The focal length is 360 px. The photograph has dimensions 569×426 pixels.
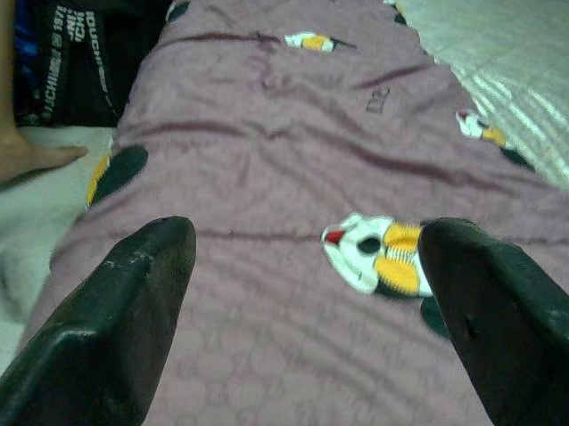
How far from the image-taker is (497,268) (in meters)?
0.068

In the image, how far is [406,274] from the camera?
0.286 metres

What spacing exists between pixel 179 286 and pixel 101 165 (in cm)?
40.2

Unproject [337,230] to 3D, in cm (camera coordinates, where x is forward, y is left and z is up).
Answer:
(31.0, -4.5, -1.5)

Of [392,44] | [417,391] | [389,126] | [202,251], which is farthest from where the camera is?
[392,44]

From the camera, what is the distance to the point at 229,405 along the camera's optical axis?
20.4cm

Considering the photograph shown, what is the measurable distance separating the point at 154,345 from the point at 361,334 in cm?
19.2

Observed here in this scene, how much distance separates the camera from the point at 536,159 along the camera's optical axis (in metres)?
0.496

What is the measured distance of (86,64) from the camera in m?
0.928

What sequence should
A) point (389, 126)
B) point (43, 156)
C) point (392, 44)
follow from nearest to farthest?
point (389, 126) → point (392, 44) → point (43, 156)

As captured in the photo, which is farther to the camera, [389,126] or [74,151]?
[74,151]

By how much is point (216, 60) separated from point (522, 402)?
1.834ft

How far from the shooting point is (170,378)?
209 mm

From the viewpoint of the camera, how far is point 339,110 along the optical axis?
0.443 metres

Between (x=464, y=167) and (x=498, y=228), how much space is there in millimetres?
92

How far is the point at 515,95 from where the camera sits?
640 millimetres

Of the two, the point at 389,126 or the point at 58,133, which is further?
the point at 58,133

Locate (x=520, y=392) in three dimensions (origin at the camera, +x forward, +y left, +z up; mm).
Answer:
(62, -41, -31)

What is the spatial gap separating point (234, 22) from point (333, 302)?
582mm

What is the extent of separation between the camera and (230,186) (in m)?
0.343

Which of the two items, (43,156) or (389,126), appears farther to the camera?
(43,156)

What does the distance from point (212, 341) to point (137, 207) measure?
150mm

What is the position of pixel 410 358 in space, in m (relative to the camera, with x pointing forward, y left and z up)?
(0.225, -0.079, -0.091)
